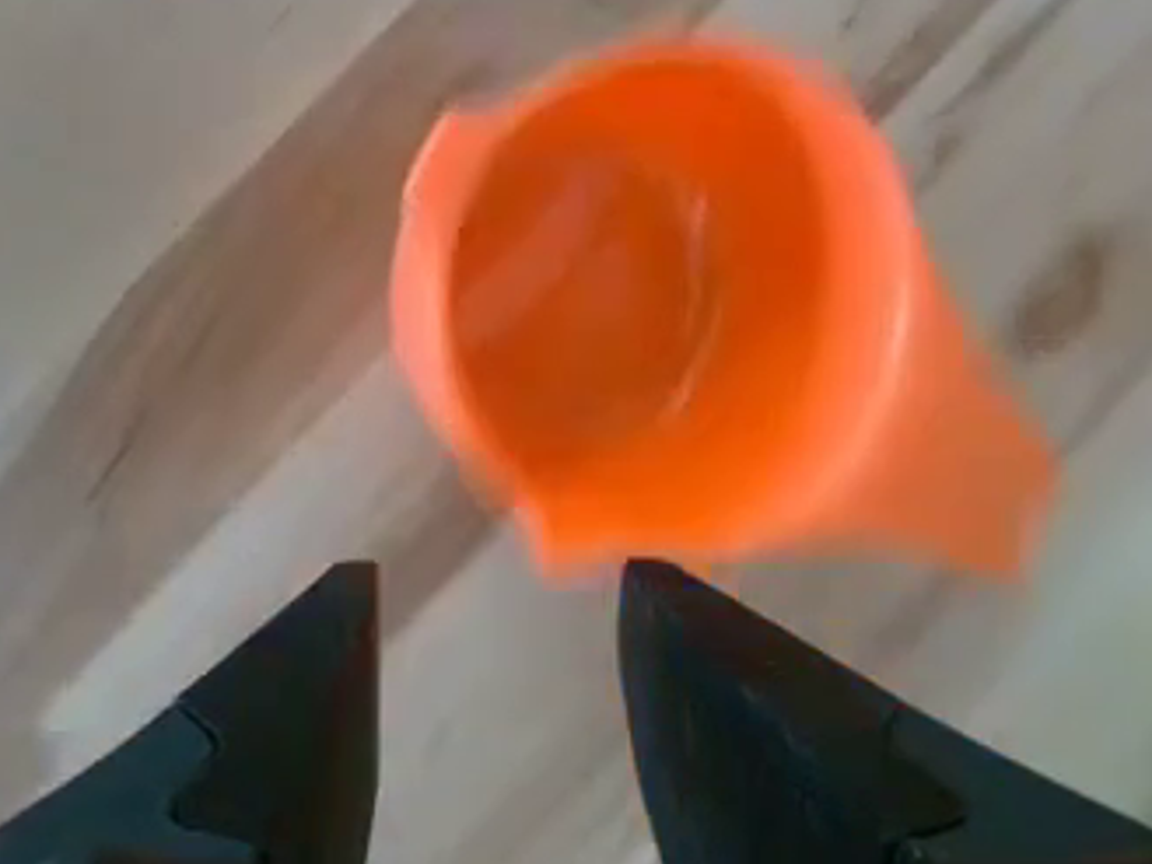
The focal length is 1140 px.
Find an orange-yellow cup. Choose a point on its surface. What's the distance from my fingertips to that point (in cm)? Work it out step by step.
Where the fingertips would meet: pixel (515, 617), depth ≈ 11.0 cm
Orange-yellow cup: pixel (695, 358), depth ≈ 23.5 cm
Ahead = object depth − fingertip depth = 23.5 − 11.0 = 12.5 cm
Right of the fingertips ≈ 4.9 cm
Down from the fingertips ≈ -3.2 cm
Straight-line distance = √(ahead² + right² + down²) = √(12.5² + 4.9² + (-3.2)²) = 13.8 cm
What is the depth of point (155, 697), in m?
0.227
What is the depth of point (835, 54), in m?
0.239
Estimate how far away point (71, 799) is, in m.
0.063
